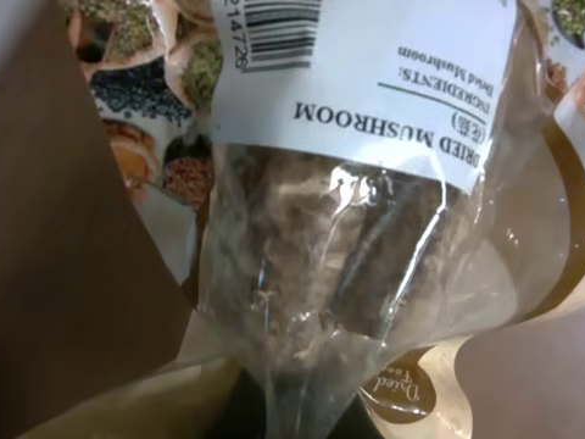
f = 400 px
How much distance separates the camera from point (511, 393)?
around 27.0 cm

Give me the range from the camera to point (28, 177).
around 34.9 cm

Work out how far point (544, 390) is from the camera's viewpoint.
around 26.7 cm

Range to point (533, 353)?
around 27.0 cm

Which is nearer to us in this shot, point (584, 392) or point (31, 244)?
point (584, 392)

Check: point (572, 396) nearer than 61 cm to camera?
yes

